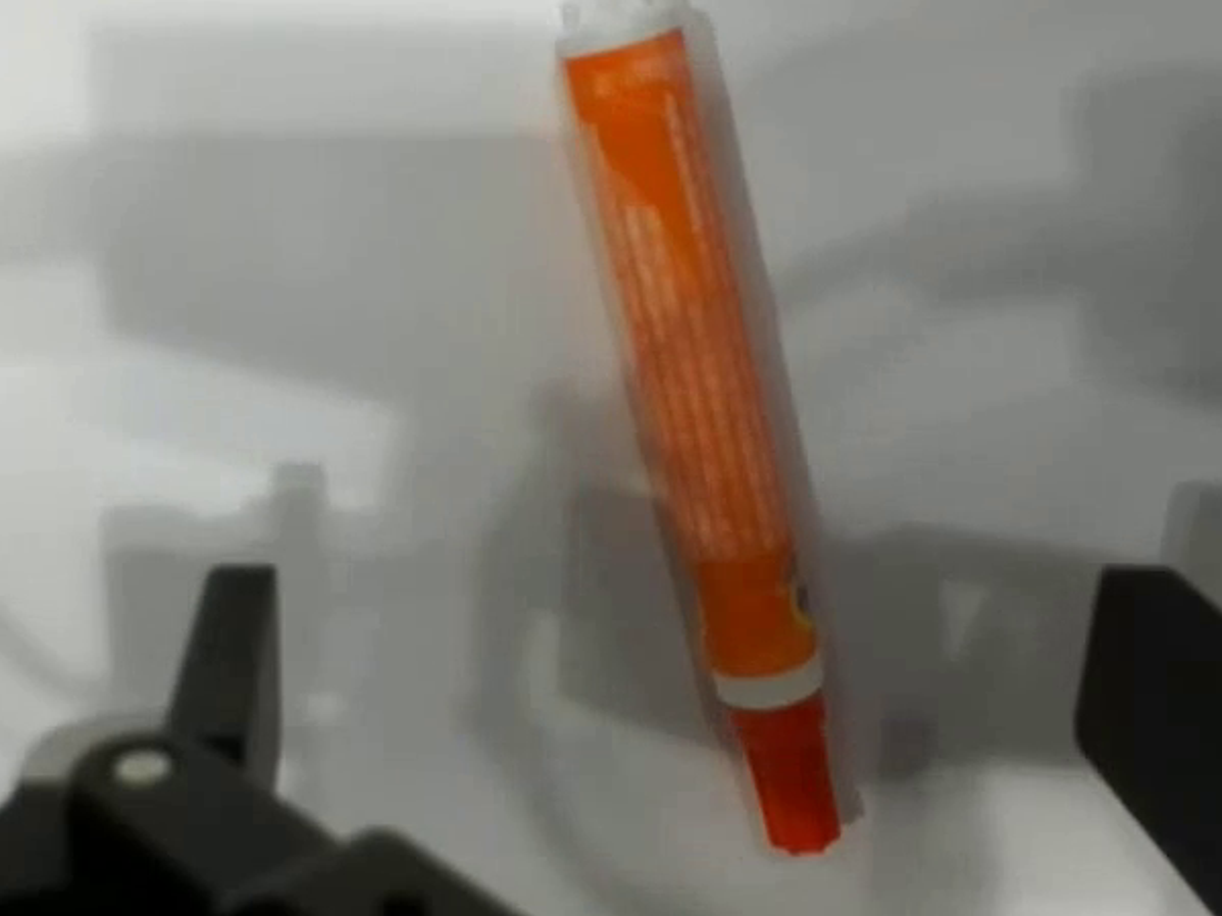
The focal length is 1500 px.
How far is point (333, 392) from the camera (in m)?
0.225
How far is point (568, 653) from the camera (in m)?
0.239
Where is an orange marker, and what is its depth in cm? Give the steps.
Pixel: (696, 390)
Opposite edges: (642, 432), (766, 406)
Size in the image = √((766 − 642)² + (432 − 406)²) = 127 px
True size ≈ 1.8 cm
Distance = focal length × true size / size in the image = 1500 × 1.8 / 127 = 21.3 cm
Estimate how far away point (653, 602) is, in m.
0.235
